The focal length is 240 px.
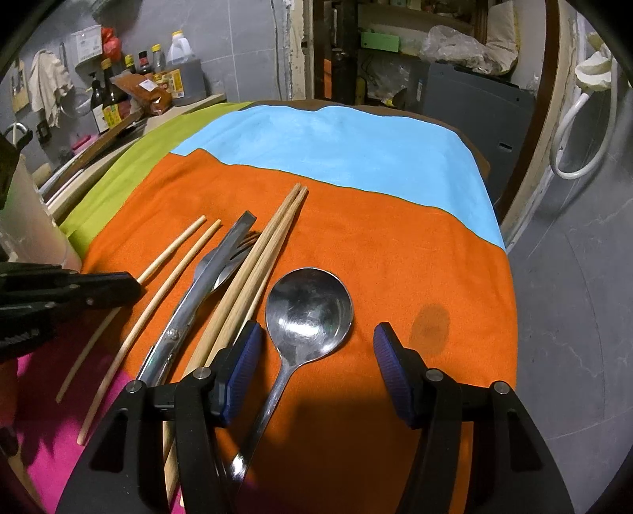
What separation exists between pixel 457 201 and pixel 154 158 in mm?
337

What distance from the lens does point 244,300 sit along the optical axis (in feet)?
0.39

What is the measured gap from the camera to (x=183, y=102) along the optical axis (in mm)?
505

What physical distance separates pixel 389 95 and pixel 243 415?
6.212 feet

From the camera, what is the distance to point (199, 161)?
212mm

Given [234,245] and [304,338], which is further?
[234,245]

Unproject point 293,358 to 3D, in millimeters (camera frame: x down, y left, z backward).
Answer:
(44, 10, -108)

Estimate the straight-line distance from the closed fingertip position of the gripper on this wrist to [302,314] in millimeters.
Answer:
20

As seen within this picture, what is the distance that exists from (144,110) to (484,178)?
0.84 meters

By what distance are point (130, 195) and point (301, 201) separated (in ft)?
0.64

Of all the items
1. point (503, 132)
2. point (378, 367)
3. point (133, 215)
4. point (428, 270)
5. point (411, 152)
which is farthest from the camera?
point (503, 132)

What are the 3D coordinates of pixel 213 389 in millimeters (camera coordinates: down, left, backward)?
(43, 34, -70)

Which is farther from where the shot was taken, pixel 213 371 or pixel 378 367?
pixel 378 367

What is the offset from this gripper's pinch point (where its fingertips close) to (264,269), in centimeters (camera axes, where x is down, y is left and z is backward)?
(-3.4, 2.9, -0.5)

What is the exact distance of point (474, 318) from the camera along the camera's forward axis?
0.11 metres

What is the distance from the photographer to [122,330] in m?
0.11

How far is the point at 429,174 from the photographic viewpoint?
0.607 ft

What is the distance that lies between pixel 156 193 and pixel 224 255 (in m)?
0.13

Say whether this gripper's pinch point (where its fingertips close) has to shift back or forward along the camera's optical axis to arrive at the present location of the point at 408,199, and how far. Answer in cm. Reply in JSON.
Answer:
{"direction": "forward", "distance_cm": 3.8}

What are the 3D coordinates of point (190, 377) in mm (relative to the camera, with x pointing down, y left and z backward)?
(40, 44, -72)

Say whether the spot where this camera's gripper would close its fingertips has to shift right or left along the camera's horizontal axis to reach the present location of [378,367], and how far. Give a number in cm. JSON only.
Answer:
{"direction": "right", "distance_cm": 2.9}

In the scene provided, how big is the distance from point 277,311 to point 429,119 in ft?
1.06

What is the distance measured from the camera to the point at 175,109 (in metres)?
0.51

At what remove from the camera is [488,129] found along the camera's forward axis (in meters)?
0.67

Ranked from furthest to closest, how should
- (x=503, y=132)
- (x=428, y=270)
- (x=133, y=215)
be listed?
(x=503, y=132) > (x=133, y=215) > (x=428, y=270)

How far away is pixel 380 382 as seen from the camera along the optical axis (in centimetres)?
10.0
